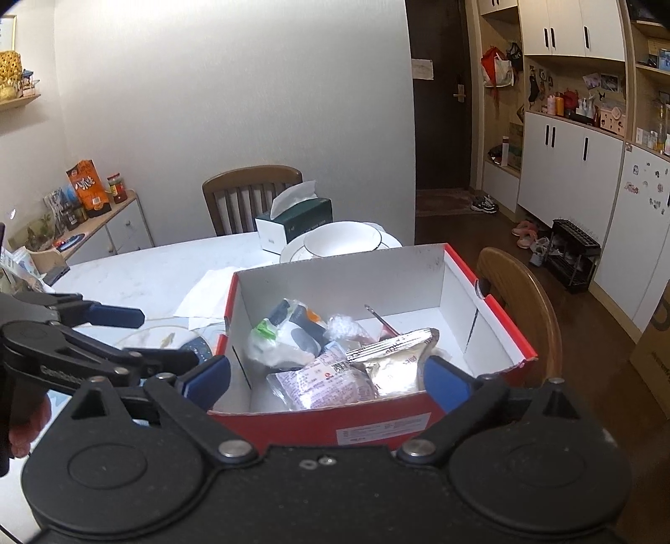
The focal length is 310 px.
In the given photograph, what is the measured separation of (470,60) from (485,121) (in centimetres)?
63.9

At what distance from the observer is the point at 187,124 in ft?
3.612

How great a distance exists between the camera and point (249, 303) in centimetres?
40.7

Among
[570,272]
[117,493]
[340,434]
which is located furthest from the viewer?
[570,272]

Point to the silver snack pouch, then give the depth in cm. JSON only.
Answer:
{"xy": [396, 360], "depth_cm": 30.1}

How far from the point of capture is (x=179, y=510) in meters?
0.037

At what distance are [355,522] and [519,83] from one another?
3.066 metres

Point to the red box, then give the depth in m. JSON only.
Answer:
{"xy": [377, 427], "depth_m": 0.236}

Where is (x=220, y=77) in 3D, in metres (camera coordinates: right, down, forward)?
(-0.436, -0.845, 1.005)

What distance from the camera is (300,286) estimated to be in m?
0.402

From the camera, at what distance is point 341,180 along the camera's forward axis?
131.0 centimetres

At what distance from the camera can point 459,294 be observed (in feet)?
1.197

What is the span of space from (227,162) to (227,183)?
95 millimetres

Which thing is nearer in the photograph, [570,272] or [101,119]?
[101,119]

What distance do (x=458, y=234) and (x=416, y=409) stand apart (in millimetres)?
2278

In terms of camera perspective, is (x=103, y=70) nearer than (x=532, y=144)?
Yes

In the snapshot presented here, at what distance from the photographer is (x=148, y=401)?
0.075 metres

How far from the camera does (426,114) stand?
2.498m

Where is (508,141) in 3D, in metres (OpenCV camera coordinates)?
(1.573, -1.261, 2.173)
